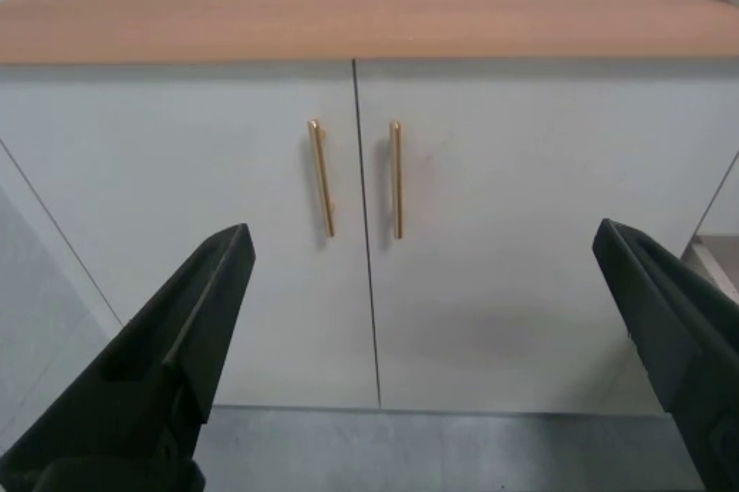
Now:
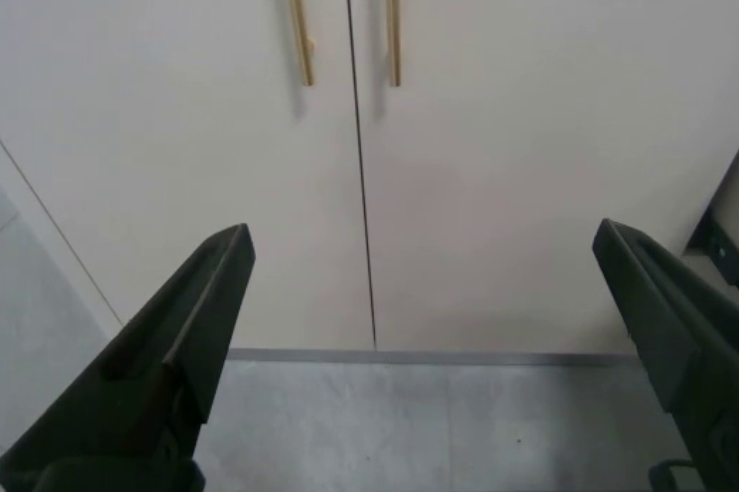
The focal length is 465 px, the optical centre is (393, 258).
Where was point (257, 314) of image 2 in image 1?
[280, 380]
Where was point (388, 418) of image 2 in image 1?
[390, 463]
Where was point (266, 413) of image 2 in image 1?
[284, 456]
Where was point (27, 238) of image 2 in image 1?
[93, 325]
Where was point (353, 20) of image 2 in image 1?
[365, 189]
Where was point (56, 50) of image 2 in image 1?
[133, 205]
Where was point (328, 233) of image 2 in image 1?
[342, 324]
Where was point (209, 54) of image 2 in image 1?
[252, 209]
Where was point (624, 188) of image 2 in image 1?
[584, 296]
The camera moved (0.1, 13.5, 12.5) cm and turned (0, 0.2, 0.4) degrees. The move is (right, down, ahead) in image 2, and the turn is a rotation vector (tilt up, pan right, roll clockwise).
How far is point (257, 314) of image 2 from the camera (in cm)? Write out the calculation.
Match in image 1: (280, 380)
Lens distortion: small
Corrected for the turn = (280, 380) rotated by (0, -0.2, -0.4) degrees = (279, 381)
Parallax in y = 381 - 314 = 67 px
Pixels from centre = 381 - 258 = 123 px
Depth = (focal length × move down - pixels from centre × move ahead) / parallax = (465 × 13.5 - 123 × 12.5) / 67 = (6277.5 - 1537.5) / 67 = 4740 / 67 = 70.7 cm
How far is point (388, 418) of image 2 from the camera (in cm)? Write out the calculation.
Match in image 1: (390, 463)
Lens distortion: small
Corrected for the turn = (390, 463) rotated by (0, -0.2, -0.4) degrees = (390, 463)
Parallax in y = 463 - 418 = 45 px
Pixels from centre = 463 - 258 = 205 px
Depth = (focal length × move down - pixels from centre × move ahead) / parallax = (465 × 13.5 - 205 × 12.5) / 45 = (6277.5 - 2562.5) / 45 = 3715 / 45 = 82.6 cm
